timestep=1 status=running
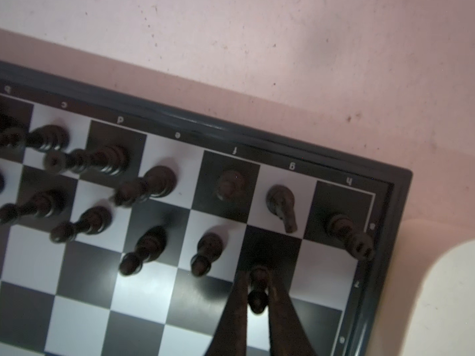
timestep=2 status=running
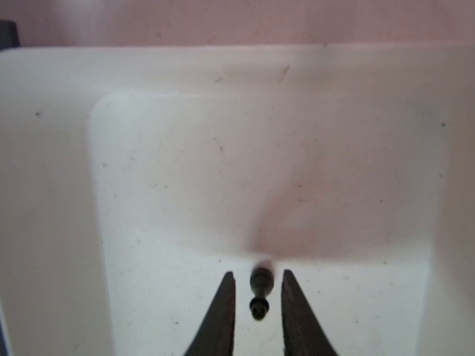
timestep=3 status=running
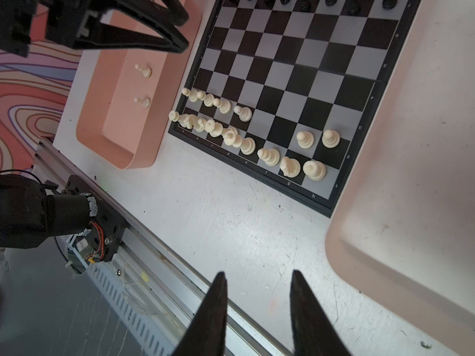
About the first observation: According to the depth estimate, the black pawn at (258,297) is 0.085 m from the camera.
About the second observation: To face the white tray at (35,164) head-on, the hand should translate 0.087 m to the left and 0.044 m up.
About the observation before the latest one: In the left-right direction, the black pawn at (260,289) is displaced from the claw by 0.003 m to the right.
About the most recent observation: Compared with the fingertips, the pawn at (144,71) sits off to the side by 0.184 m to the left.
